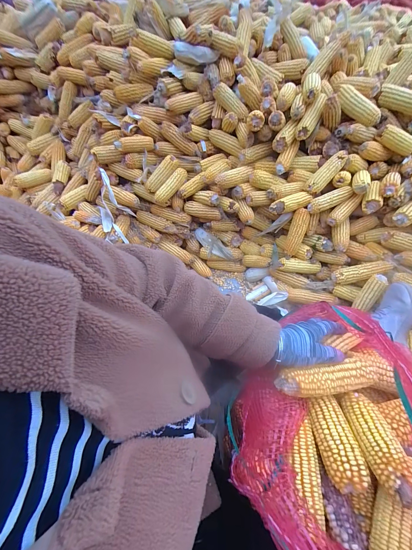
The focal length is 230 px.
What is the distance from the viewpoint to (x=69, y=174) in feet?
2.965

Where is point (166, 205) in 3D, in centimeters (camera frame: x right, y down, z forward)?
(-14.4, -25.4, 84.9)

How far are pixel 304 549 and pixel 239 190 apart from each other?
75.2cm

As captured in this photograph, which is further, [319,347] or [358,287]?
[358,287]

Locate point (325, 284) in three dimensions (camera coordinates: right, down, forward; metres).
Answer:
(0.410, 0.034, 0.798)

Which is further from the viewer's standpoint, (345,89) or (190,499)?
(345,89)

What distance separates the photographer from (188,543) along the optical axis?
0.705 ft

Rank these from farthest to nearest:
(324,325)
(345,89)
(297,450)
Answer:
(345,89) → (324,325) → (297,450)

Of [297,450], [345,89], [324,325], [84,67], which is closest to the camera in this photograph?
[297,450]

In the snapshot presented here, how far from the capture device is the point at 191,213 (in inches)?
33.49

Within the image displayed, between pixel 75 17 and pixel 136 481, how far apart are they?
4.333 feet

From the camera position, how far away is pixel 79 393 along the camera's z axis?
164 millimetres

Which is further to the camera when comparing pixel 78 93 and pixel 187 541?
pixel 78 93

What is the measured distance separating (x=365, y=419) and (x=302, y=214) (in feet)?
1.900

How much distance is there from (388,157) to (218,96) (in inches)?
22.56

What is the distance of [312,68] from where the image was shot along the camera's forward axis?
752mm

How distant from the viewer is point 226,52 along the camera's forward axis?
72.1 cm

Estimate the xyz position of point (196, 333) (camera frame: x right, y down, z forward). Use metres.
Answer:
(-0.014, 0.085, 0.340)

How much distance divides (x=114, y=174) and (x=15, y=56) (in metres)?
0.586

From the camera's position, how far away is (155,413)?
22.9 centimetres

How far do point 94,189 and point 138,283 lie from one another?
0.706 meters

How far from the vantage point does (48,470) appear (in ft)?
0.541

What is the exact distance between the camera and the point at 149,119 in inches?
29.47
